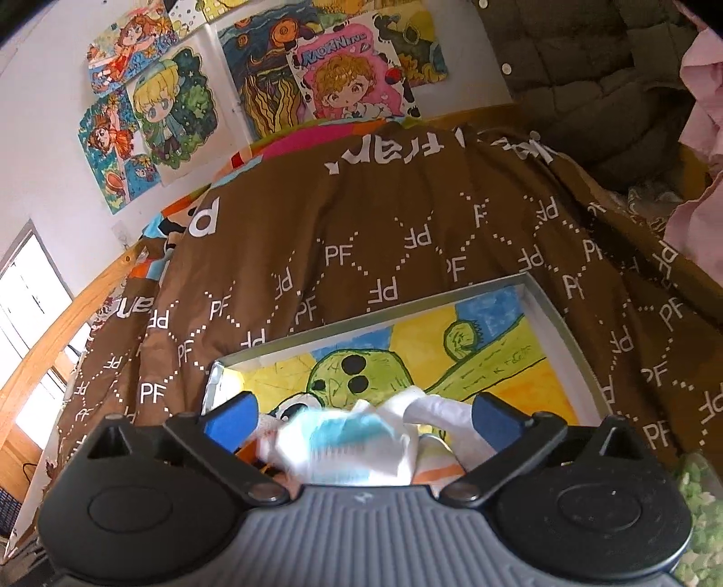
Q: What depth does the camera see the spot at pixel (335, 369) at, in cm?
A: Close to 33.7 centimeters.
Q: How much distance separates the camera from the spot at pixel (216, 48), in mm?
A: I'd estimate 595 millimeters.
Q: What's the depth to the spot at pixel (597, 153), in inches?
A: That's 14.5 inches.
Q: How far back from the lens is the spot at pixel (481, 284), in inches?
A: That's 12.6 inches.
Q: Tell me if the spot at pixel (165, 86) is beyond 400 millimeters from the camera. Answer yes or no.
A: Yes
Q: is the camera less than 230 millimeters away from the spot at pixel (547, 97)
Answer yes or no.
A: No
